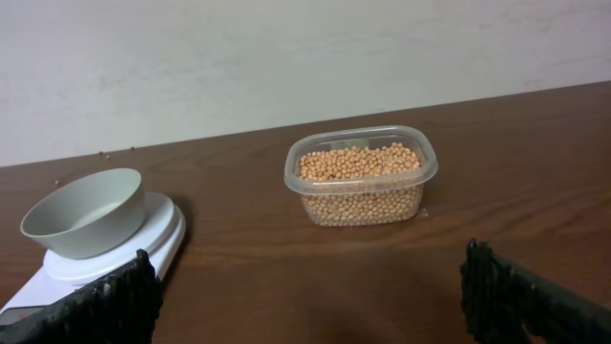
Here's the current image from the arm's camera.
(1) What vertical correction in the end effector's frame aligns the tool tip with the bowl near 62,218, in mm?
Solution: In the gripper frame, the vertical correction needed to align with the bowl near 62,218 is 128 millimetres down.
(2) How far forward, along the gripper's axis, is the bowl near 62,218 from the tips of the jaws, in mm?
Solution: Roughly 229 millimetres ahead of the tips.
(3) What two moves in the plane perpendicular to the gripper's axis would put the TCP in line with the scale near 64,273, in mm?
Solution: Shift 242 millimetres to the left and 153 millimetres down.
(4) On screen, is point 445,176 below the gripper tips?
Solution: No.
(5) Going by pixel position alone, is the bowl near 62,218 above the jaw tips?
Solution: Yes.
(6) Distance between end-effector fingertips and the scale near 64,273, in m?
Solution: 0.330 metres in a straight line.
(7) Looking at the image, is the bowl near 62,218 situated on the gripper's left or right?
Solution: Left, I think.
